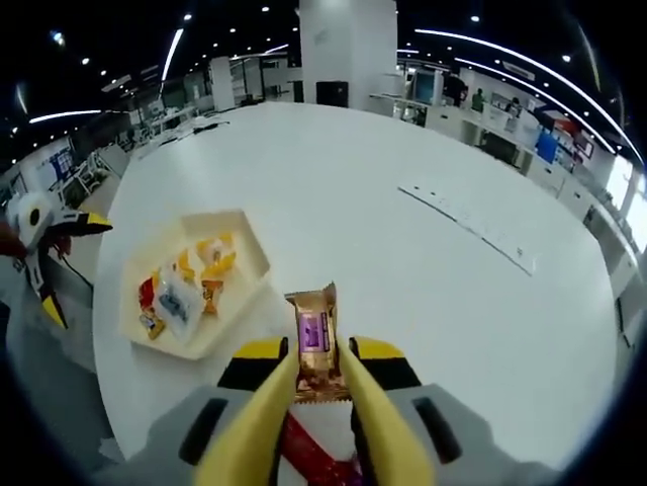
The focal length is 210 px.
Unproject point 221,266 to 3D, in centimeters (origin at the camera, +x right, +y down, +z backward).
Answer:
(-11.0, 2.5, -21.8)

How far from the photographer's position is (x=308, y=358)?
0.353 feet

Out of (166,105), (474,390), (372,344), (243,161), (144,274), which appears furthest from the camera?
(166,105)

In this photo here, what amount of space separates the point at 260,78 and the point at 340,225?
6.26 meters

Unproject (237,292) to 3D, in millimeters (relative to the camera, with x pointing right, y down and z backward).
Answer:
(-90, 51, -214)

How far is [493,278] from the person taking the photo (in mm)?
218

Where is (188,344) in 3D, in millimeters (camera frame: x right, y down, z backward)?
(-134, 101, -168)

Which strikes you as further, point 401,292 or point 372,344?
point 401,292

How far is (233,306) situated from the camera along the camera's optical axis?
0.662ft

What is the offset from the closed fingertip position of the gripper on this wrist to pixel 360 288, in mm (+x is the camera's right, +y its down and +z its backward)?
(32, -8, -96)

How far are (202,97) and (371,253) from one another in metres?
6.57

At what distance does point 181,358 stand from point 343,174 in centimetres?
40.3

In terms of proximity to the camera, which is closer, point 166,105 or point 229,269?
point 229,269

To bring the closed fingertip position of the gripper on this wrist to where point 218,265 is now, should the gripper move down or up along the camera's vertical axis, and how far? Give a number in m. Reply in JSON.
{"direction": "up", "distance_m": 0.032}

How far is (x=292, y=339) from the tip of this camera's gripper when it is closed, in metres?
0.08

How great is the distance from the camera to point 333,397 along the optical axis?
0.313 ft

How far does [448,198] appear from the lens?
13.73 inches

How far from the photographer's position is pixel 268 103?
1.39m

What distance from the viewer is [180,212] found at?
0.34 meters

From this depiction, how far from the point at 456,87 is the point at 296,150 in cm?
427.8

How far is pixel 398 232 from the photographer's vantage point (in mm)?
286

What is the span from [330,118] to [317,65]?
8.135 ft

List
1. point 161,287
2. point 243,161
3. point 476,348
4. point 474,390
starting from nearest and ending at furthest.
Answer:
point 474,390 < point 476,348 < point 161,287 < point 243,161

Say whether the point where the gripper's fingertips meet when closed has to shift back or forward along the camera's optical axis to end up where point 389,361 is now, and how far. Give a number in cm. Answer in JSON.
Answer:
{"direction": "back", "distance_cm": 5.0}

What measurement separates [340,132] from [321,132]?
0.06m

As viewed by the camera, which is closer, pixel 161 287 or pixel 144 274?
pixel 161 287

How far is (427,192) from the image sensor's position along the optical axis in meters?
0.36
